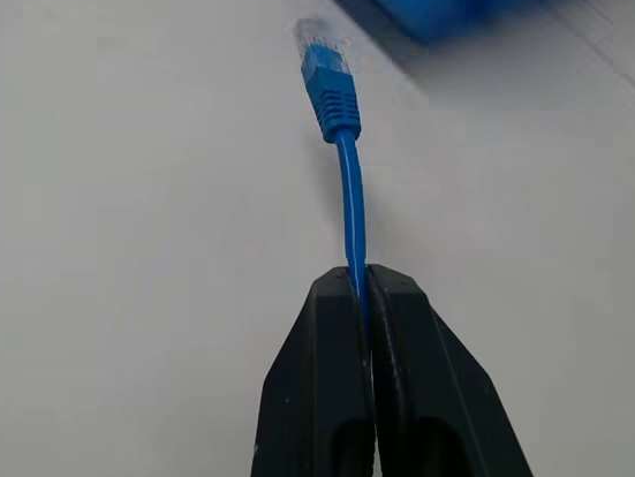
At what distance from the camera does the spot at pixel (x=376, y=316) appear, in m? Approximately 0.077m
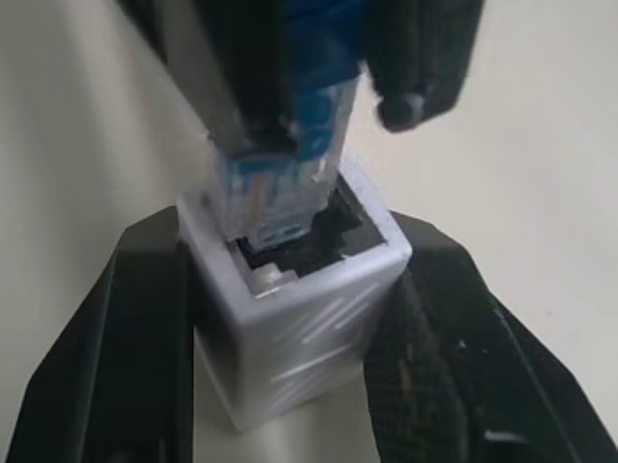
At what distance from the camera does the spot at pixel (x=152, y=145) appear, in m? Approximately 0.117m
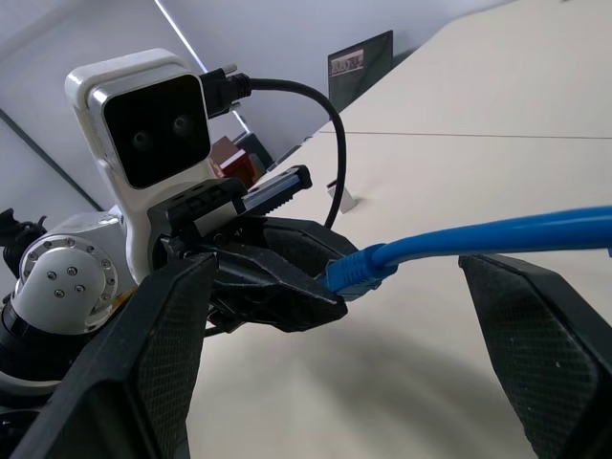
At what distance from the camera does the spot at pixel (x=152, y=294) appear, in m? Approximately 0.072m
